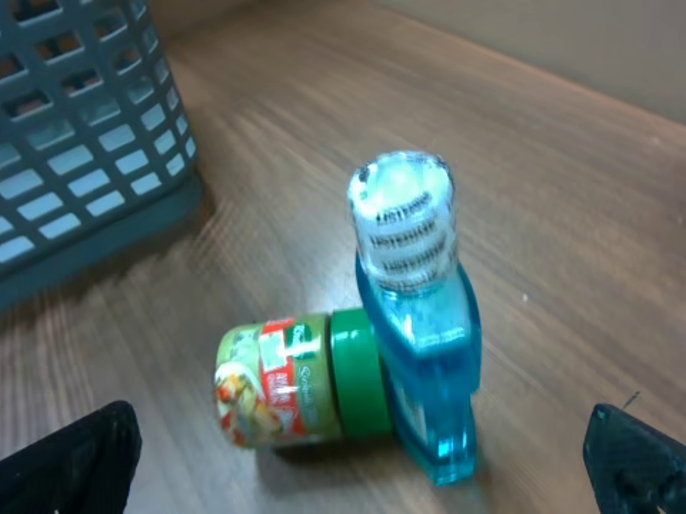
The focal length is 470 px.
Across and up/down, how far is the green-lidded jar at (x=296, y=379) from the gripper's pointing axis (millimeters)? Move the gripper 32 mm left and 74 mm down.
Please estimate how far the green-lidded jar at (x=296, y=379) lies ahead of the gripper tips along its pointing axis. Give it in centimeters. 10.5 cm in the pointing direction.
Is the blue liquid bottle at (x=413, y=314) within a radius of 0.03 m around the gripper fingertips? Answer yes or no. No.
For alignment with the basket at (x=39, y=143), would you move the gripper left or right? Left, as far as I can tell.
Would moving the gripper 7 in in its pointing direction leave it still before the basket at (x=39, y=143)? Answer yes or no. Yes.
